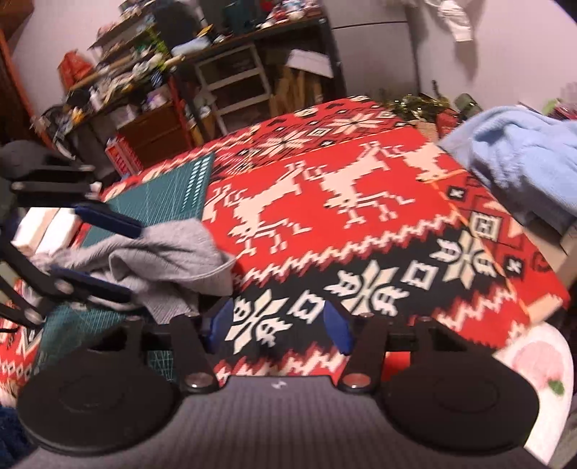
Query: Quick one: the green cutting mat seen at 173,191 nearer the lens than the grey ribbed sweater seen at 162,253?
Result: no
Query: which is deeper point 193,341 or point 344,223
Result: point 344,223
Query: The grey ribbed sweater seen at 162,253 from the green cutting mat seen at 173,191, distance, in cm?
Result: approx. 23.9 cm
